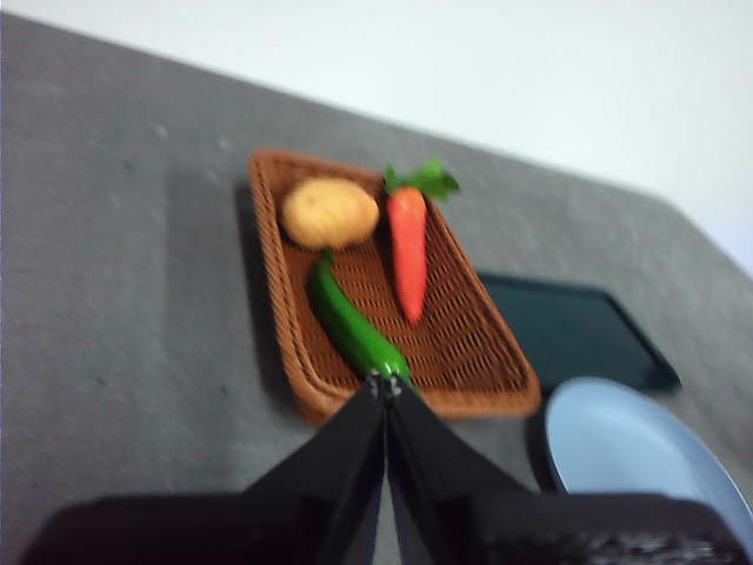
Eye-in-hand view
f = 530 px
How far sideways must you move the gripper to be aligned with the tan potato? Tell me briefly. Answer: 1.9 inches to the left, roughly.
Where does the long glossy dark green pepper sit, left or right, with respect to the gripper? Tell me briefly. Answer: From what I can see, left.
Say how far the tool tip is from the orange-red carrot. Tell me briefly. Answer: I estimate 14.1 inches.
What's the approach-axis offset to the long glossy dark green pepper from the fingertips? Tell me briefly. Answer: 9.6 inches.
